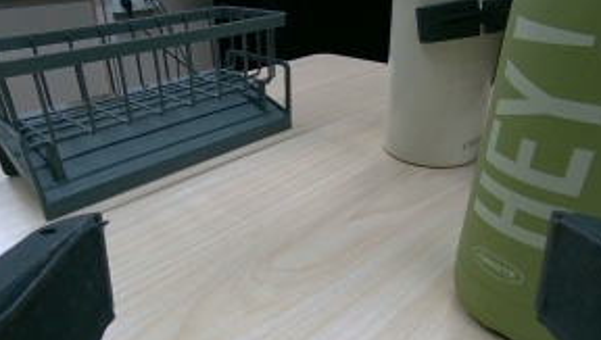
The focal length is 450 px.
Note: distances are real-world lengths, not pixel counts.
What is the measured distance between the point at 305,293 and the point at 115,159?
0.624ft

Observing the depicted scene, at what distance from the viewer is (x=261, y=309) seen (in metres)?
0.218

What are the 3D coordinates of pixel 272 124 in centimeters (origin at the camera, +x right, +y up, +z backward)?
(-2.6, 4.2, -42.1)

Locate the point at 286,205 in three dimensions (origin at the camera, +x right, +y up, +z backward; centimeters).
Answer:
(-0.9, -2.4, -30.9)

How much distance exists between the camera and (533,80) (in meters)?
0.157

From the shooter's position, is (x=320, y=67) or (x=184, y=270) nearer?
(x=184, y=270)

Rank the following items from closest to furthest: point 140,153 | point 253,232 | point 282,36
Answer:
point 253,232 → point 140,153 → point 282,36

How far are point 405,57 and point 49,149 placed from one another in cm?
25.4

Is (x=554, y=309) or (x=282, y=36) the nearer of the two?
(x=554, y=309)

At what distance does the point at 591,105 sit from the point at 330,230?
0.164 metres

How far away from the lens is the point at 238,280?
237 mm

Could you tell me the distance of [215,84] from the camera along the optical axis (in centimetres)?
44.5

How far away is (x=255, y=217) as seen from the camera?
29.5 centimetres

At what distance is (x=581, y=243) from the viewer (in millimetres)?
84

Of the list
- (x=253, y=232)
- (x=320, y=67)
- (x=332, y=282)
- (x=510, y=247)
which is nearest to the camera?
(x=510, y=247)

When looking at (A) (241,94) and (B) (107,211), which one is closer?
(B) (107,211)

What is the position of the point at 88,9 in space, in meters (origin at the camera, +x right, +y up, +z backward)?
(-0.719, 0.545, -1.540)

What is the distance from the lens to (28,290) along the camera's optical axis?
0.062 metres

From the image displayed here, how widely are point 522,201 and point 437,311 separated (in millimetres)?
74

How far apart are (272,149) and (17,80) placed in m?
1.406

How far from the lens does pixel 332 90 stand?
1.819ft

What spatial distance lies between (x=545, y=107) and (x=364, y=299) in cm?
12.1

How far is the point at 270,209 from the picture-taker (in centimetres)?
30.3
